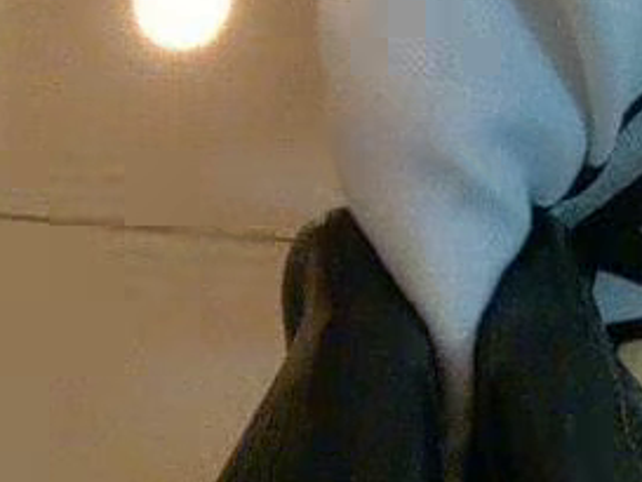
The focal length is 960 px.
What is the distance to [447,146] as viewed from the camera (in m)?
0.07

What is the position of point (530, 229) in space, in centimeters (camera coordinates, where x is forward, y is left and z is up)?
(7.7, -1.7, 0.1)

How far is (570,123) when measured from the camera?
0.246 feet

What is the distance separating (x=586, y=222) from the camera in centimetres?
9.9

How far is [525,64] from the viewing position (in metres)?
0.07

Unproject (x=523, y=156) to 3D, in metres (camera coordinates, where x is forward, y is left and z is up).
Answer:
(0.074, -0.016, 0.007)

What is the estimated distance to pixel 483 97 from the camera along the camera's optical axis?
0.07m

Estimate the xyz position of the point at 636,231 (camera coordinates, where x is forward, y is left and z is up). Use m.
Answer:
(0.098, -0.033, 0.001)

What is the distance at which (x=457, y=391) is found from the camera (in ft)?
0.26

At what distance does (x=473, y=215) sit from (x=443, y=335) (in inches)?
0.40

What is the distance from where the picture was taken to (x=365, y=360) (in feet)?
0.22

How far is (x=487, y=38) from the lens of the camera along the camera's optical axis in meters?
0.07

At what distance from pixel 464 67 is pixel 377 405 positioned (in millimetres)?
26

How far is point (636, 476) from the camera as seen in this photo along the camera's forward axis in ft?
0.21
